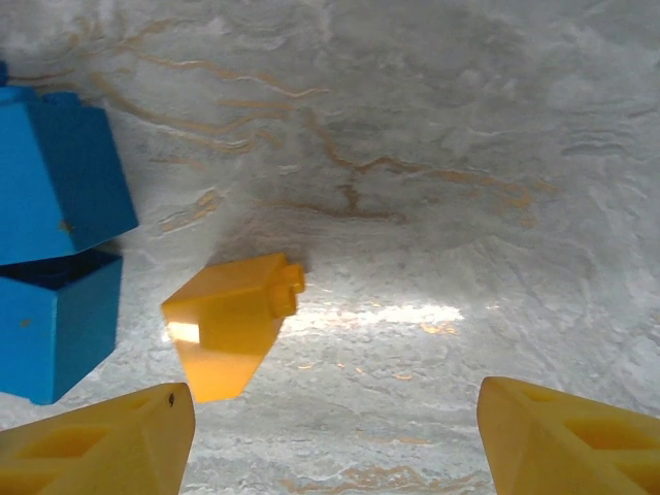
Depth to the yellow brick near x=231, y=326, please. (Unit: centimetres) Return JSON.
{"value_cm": 10.5}

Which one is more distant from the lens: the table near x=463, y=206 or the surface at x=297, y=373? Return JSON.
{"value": "surface at x=297, y=373"}

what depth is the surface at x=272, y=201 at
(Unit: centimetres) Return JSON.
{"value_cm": 12.8}

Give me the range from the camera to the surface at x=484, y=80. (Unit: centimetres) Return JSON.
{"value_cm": 11.3}

